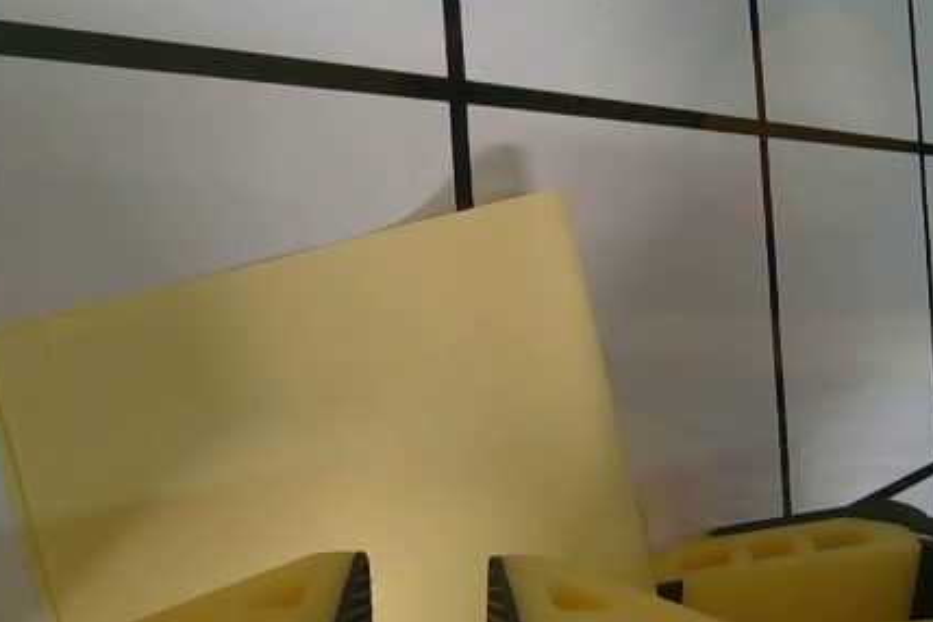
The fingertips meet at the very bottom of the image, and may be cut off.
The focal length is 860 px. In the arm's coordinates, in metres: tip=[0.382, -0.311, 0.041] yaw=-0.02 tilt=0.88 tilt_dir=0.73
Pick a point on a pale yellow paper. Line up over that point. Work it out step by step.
Pale yellow paper: pixel (390, 394)
Going straight down, the gripper lands at: (279, 546)
Offset right in the picture ≈ 0.019 m
Offset up in the picture ≈ 0.019 m
Picture right, in the arm's axes = (cos(yaw), sin(yaw)) = (cos(-0.02), sin(-0.02)) = (1.000, -0.020)
Picture up, in the arm's axes = (-sin(yaw), cos(yaw)) = (0.020, 1.000)
Move = offset right × picture right + offset up × picture up = 0.019 × (1.000, -0.020) + 0.019 × (0.020, 1.000) = (0.019, 0.019) m
Target = tip + move = (0.382, -0.311) + (0.019, 0.019) = (0.401, -0.292) m
Length of the move = √(0.019² + 0.019²) = 0.027 m
Lined up to begin with (within 0.02 m)? 0.027 ≥ 0.02, so no
